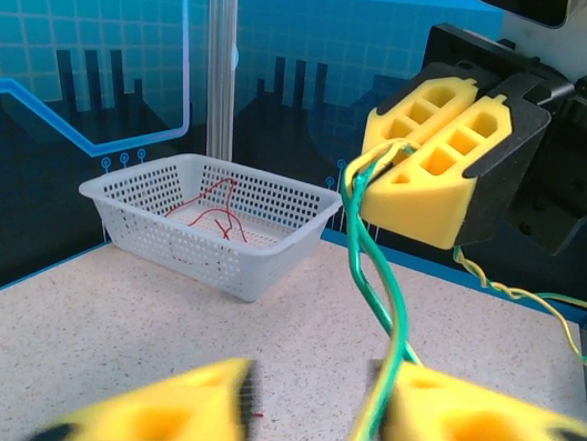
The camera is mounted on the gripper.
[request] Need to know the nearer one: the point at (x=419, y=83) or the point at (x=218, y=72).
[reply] The point at (x=419, y=83) is closest.
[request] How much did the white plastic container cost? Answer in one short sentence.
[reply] I can't tell its price from the photo.
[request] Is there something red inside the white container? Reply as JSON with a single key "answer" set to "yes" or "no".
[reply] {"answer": "yes"}
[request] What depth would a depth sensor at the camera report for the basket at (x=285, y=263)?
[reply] The basket at (x=285, y=263) sits about 62.4cm away.
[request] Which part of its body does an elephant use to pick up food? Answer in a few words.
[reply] Its trunk
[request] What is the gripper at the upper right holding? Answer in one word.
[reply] Cable
